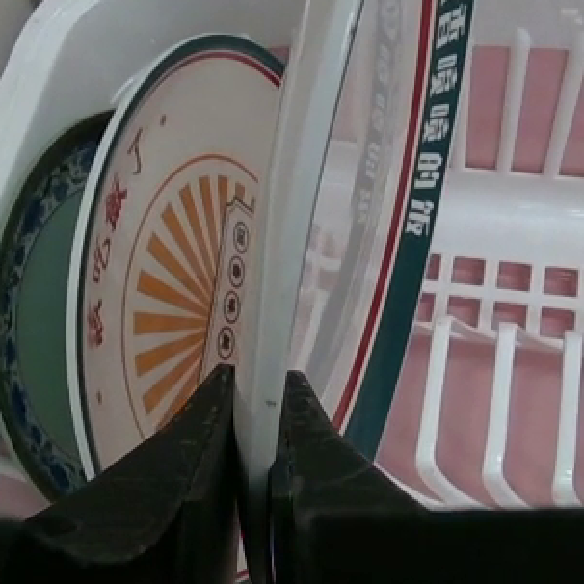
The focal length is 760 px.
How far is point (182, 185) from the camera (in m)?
0.23
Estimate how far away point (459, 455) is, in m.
0.29
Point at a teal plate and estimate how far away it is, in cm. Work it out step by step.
Position in the image: (37, 238)
Edge pixels: (32, 479), (55, 141)
Apparent size = sqrt((55 - 32)^2 + (479 - 141)^2) = 339 px
Actual size: about 10.2 cm
Depth = focal length * actual size / apparent size = 760 * 10.2 / 339 = 22.9 cm
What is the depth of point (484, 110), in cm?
29.4
